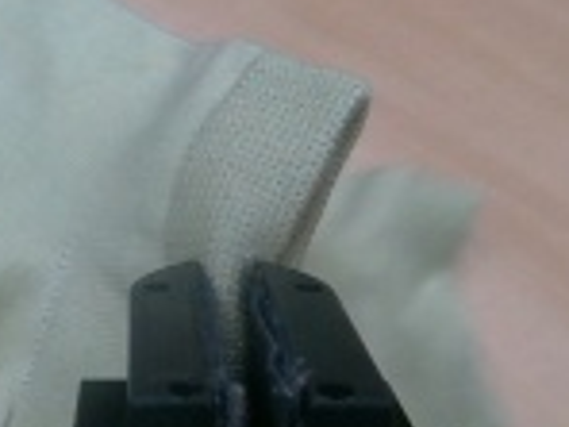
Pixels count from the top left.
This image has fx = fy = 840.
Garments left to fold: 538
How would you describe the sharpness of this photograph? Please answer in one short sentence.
The photograph is rather soft and blurry.
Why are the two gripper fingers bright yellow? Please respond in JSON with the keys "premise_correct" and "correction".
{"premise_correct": false, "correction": "The two gripper fingers are black, not bright yellow."}
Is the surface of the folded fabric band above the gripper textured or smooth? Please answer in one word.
Textured
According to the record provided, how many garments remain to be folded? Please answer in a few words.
538 garments
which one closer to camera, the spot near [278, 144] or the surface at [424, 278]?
the spot near [278, 144]
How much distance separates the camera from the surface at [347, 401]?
around 0.075 meters
